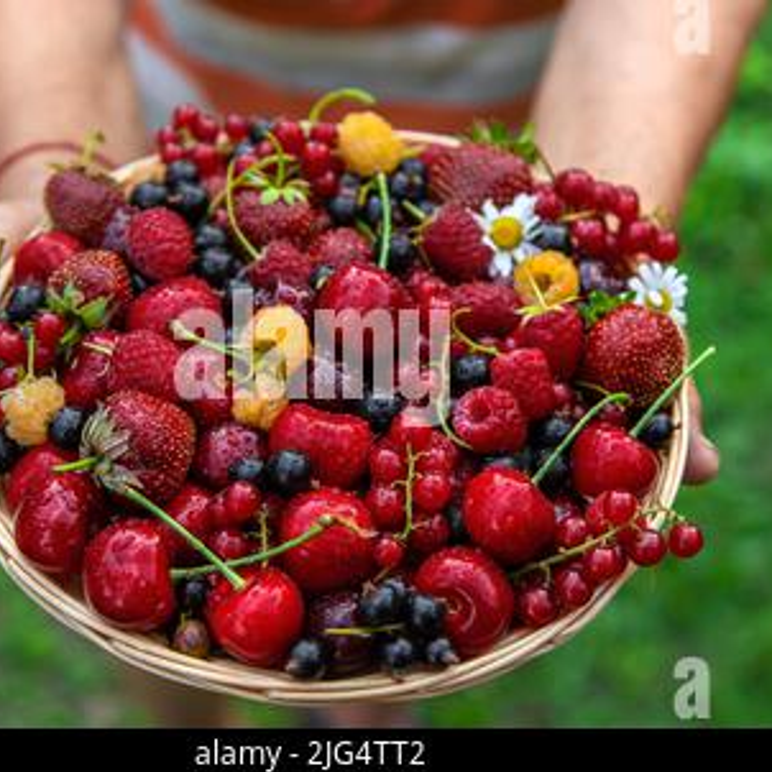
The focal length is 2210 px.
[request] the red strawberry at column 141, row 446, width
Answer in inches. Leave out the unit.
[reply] 1.3
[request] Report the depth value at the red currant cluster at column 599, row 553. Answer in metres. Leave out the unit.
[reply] 0.694
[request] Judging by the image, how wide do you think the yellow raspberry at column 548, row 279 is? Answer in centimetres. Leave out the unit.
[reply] 2.1
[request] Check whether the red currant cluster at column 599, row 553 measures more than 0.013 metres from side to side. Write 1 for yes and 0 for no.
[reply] 1
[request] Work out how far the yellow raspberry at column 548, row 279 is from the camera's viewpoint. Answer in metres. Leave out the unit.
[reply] 0.759
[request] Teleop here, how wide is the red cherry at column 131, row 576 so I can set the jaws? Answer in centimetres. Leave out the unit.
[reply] 2.6
